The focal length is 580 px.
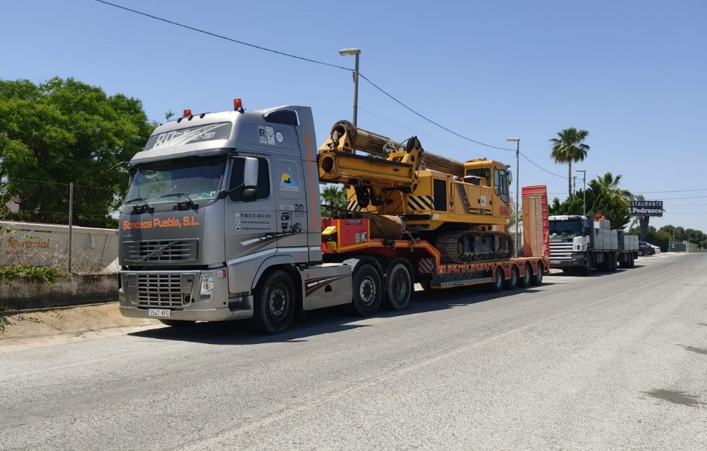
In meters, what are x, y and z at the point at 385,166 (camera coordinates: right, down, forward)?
(0.72, -1.35, 13.41)

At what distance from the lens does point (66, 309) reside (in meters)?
11.2

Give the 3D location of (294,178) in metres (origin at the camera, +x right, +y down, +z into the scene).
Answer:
(-1.01, -0.81, 10.09)

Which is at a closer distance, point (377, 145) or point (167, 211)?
point (167, 211)

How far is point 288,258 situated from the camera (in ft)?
32.2

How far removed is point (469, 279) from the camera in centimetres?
1636

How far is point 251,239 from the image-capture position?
9.17m

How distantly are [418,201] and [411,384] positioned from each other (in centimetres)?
896

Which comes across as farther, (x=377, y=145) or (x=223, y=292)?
(x=377, y=145)

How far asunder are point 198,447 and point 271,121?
21.8ft

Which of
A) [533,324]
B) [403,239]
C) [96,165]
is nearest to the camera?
[533,324]

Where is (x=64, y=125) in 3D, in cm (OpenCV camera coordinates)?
(-1371, -472, 2767)

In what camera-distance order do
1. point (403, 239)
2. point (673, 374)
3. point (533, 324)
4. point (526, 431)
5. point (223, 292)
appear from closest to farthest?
point (526, 431) → point (673, 374) → point (223, 292) → point (533, 324) → point (403, 239)

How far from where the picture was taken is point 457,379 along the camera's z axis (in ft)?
20.4

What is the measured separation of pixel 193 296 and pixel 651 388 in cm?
611

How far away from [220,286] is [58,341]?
3.25 m

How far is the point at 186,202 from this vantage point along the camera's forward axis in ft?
29.0

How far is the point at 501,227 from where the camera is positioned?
18766mm

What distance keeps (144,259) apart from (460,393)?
571 cm

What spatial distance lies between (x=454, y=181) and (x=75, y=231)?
374 inches

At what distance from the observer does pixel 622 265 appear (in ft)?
123

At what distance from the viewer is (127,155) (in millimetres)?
29656

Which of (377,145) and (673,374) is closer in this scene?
(673,374)
